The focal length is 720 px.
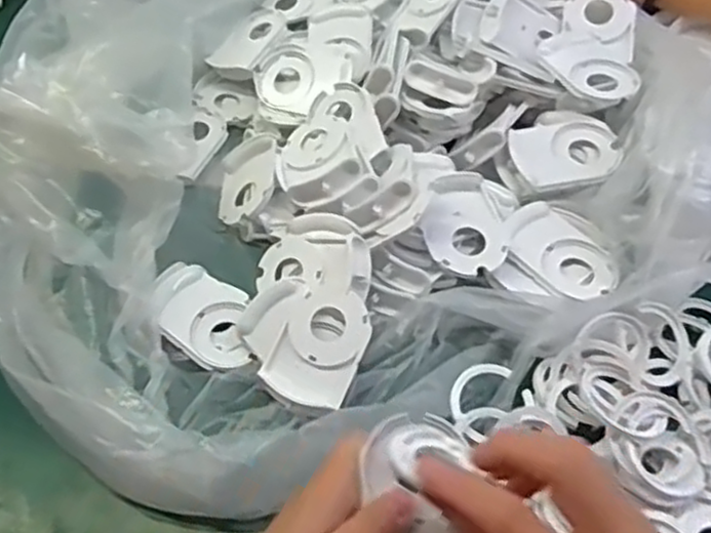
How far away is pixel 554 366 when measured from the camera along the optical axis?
1.534 feet

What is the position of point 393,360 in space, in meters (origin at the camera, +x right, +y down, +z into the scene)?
(0.024, 0.061, 0.476)

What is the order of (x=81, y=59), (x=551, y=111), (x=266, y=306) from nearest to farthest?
1. (x=266, y=306)
2. (x=81, y=59)
3. (x=551, y=111)

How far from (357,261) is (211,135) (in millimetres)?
214

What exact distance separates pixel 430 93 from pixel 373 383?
0.796 ft

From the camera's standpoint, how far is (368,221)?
516 millimetres

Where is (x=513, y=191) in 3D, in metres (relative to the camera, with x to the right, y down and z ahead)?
(0.121, -0.059, 0.570)

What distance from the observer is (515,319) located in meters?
0.47

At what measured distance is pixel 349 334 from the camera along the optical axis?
1.544 feet

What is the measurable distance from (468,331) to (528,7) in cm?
30.6

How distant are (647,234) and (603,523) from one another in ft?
0.87

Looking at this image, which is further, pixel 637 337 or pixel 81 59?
pixel 81 59

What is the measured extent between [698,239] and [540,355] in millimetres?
135

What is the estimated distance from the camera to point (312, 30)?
0.65 metres

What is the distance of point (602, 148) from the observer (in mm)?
579

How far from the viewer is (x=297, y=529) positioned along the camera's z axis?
32.7 cm

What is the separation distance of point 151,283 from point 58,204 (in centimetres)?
9.7

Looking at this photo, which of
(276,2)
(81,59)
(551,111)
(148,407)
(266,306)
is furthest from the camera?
(276,2)

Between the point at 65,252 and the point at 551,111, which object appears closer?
the point at 65,252

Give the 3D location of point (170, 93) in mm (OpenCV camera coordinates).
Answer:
(-156, -147, 598)

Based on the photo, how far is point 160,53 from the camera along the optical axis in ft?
1.96

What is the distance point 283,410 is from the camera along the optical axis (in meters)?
0.47

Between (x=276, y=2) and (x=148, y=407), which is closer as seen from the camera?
(x=148, y=407)
